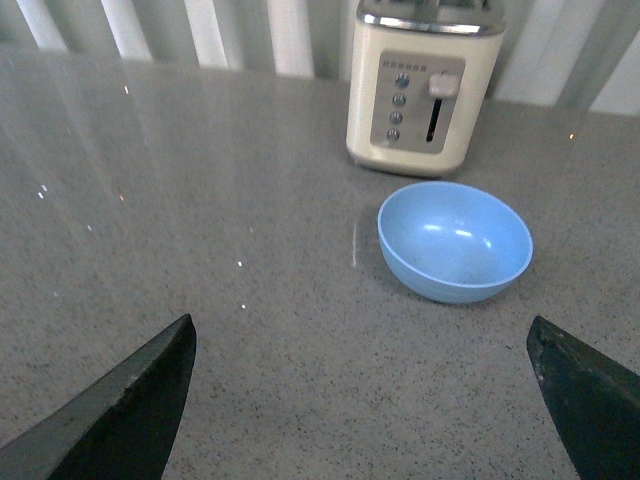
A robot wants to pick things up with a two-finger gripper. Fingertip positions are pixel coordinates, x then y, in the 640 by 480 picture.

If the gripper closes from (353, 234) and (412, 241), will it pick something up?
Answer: Yes

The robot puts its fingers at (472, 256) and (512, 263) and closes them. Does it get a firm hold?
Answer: No

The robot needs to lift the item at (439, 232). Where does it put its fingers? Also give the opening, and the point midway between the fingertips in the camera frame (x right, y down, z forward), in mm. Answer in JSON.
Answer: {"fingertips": [[454, 252], [533, 275]], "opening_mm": 68, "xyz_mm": [154, 16, 354]}

